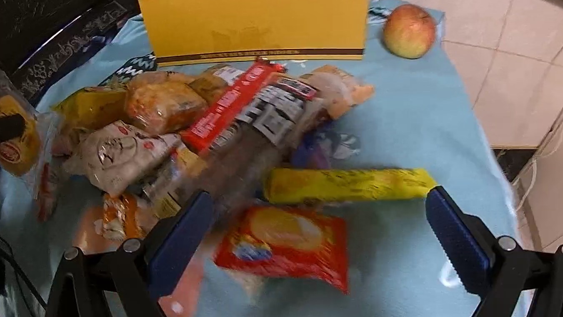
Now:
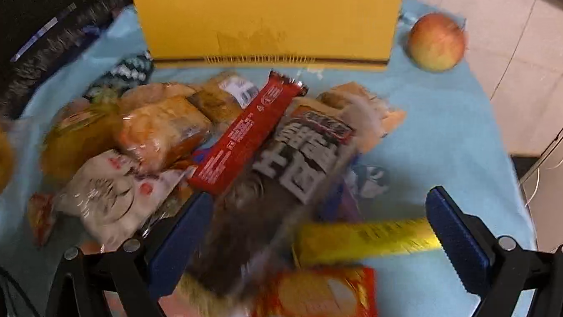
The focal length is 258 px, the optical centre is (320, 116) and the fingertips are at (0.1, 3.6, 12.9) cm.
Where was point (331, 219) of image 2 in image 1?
[300, 166]
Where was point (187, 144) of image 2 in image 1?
[185, 117]
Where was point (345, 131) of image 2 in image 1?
[310, 90]
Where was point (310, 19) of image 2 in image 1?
[291, 16]
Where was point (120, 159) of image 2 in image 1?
[128, 127]
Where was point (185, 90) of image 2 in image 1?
[185, 78]
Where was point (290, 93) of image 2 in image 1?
[270, 70]
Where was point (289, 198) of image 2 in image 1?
[261, 139]
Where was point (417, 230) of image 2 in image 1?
[379, 176]
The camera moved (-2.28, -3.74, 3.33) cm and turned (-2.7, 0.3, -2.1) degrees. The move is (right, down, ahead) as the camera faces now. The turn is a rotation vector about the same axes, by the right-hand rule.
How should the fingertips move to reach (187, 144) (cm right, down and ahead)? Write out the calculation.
In image 1: (185, 117)
Lens distortion: too large to triangulate
Depth by eye: about 18.2 cm
Right of the camera: about -10.4 cm
Down from the camera: about 2.2 cm
From the fingertips = (right, down, depth) - fingertips = (-10.4, 2.2, 18.2) - (0.1, 3.6, 12.9) = (-10.5, -1.4, 5.3) cm
Would closing now pinch that exact spot? no
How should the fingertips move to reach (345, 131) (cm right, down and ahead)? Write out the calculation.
In image 1: (310, 90)
Lens distortion: small
Corrected for the turn = (310, 90) rotated by (2.7, -0.3, 2.1) degrees = (310, 77)
Disparity in y = 77 - 131 = -54 px
Pixels from centre = 77 - 116 = -39 px
Depth = (focal length * move down - pixels from centre * move ahead) / disparity = (258 * (-3.74) - (-39) * 3.33) / (-54) = (-964.92 - (-129.87)) / (-54) = -835.05 / (-54) = 15.5 cm
Right of the camera = (x - centre x) * depth / focal length = (345 - 320) * 15.5 / 258 = 1.5 cm
Down from the camera = (y - centre y) * depth / focal length = (131 - 116) * 15.5 / 258 = 0.9 cm
From the fingertips = (right, down, depth) - fingertips = (1.5, 0.9, 15.5) - (0.1, 3.6, 12.9) = (1.4, -2.7, 2.6) cm
Would closing now pinch that exact spot? no
